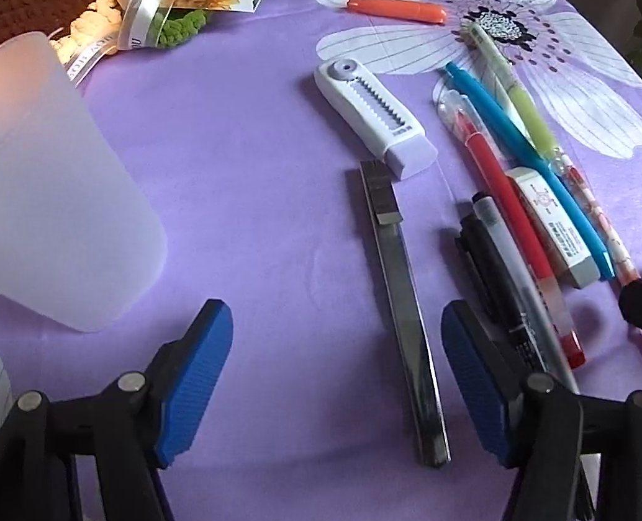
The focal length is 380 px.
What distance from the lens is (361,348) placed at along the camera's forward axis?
0.14 meters

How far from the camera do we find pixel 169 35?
18.8 centimetres

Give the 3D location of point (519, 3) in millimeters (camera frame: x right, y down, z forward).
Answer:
(161, -204, 225)

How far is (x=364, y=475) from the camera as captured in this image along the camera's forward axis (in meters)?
0.12

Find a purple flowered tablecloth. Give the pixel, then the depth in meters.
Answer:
(248, 152), 0.172 meters

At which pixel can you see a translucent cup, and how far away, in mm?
(25, 189), 73 mm

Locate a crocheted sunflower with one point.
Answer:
(31, 3)

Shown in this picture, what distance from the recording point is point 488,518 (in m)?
0.10

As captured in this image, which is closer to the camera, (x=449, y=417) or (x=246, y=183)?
(x=449, y=417)

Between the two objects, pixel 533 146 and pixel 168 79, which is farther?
pixel 168 79

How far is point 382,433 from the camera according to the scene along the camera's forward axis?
12.2cm

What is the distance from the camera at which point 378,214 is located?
5.84 inches

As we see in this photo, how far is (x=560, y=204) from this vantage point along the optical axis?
5.76 inches

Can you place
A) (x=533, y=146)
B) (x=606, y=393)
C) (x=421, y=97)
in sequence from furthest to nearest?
1. (x=421, y=97)
2. (x=533, y=146)
3. (x=606, y=393)

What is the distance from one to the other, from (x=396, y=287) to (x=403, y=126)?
71 millimetres

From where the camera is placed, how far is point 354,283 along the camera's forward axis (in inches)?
5.70

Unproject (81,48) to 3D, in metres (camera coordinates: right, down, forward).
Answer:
(-0.163, -0.133, 0.186)

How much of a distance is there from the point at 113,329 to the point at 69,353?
26mm

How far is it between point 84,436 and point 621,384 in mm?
185

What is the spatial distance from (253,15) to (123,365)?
22.8 cm

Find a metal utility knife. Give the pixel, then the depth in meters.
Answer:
(403,301), 0.138 meters
